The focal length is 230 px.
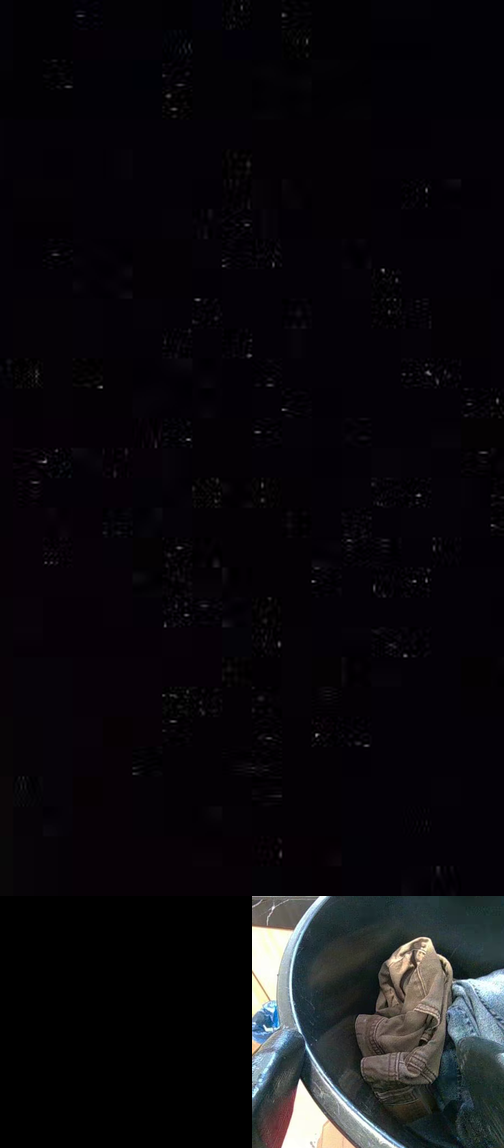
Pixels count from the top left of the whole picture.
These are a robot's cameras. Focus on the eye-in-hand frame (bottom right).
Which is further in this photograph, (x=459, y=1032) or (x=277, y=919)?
(x=277, y=919)

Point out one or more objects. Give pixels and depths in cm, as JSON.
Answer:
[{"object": "crumpled olive-brown garment", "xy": [403, 1023], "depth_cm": 23.1}]

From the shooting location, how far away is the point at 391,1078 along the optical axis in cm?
20.5

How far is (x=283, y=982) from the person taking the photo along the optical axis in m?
0.14

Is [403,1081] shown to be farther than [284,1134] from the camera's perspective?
Yes

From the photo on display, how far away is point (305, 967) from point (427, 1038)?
13.0cm

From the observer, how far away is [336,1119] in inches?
3.38

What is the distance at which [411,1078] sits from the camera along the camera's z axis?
20.4 cm

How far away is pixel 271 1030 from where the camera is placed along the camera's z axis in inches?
40.31

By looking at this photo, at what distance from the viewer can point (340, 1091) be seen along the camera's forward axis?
0.09 m

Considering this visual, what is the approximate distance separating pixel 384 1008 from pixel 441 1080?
102 millimetres

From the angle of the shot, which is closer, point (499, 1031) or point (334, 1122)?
point (334, 1122)

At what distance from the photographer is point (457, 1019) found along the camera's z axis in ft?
0.80

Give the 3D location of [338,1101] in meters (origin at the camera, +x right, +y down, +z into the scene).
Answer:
(-0.016, 0.032, 0.088)

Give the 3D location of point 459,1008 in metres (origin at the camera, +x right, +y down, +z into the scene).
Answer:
(0.089, -0.014, 0.250)

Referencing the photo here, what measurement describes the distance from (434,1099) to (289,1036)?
0.17 meters

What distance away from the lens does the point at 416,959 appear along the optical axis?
25.7 centimetres

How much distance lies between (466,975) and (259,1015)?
0.99 meters
